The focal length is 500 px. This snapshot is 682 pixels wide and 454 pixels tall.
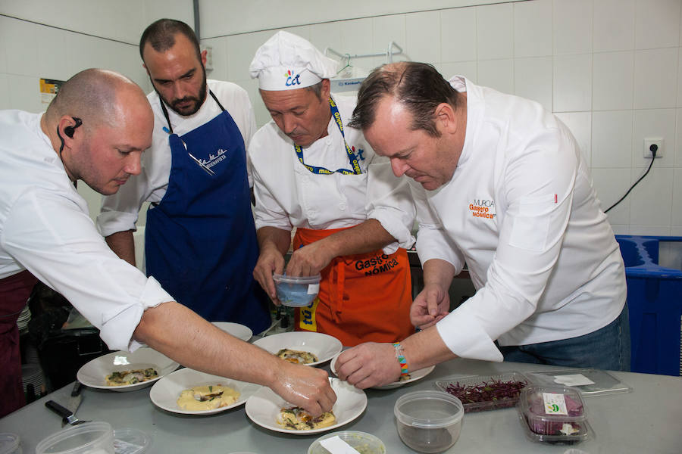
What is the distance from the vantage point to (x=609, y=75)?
320 centimetres

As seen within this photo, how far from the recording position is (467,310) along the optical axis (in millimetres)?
1290

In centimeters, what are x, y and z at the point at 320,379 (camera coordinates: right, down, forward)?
(-5, 38, 126)

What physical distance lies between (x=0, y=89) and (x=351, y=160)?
8.13 ft

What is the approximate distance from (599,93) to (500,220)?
2.35 metres

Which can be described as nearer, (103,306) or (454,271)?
(103,306)

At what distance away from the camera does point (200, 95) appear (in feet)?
7.00

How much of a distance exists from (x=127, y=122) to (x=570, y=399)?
1.30 meters

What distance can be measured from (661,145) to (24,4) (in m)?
4.13

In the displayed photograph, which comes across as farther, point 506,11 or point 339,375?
point 506,11

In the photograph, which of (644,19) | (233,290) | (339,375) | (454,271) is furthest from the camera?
(644,19)

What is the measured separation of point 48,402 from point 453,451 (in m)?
1.08

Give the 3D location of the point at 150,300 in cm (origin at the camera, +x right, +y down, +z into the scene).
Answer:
(-45, 17, 119)

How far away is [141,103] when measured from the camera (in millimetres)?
1368

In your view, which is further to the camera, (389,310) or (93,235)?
(389,310)

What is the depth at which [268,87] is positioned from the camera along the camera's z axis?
1.81 metres

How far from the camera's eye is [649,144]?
318 cm

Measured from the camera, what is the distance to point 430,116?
134 cm

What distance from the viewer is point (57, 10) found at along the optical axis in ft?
11.2

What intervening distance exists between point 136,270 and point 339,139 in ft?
3.41

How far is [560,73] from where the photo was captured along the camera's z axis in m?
3.28

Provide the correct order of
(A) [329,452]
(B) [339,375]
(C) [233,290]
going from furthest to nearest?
1. (C) [233,290]
2. (B) [339,375]
3. (A) [329,452]

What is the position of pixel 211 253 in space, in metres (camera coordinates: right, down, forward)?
(-0.57, 0.12, 2.23)
